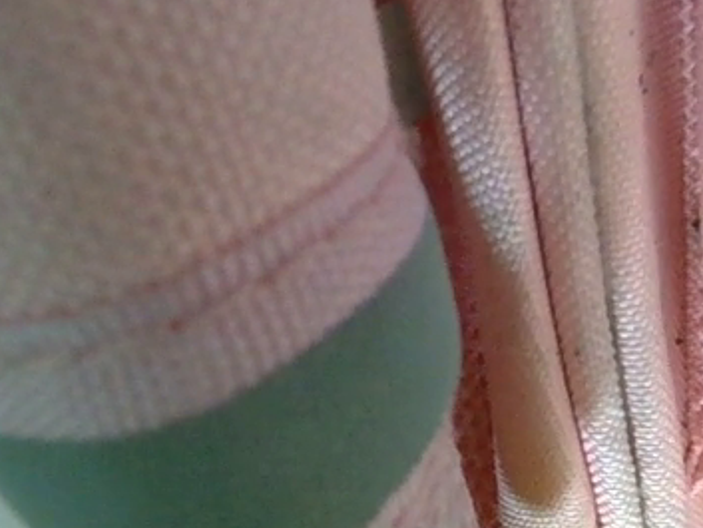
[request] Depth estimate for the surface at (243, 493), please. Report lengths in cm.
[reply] 4.9 centimetres.
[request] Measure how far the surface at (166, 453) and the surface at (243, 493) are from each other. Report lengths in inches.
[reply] 0.2 inches.
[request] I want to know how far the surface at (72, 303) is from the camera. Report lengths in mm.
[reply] 47 millimetres.
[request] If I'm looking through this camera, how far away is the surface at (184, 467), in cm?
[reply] 4.9 centimetres.
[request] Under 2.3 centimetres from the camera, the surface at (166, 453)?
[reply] No.
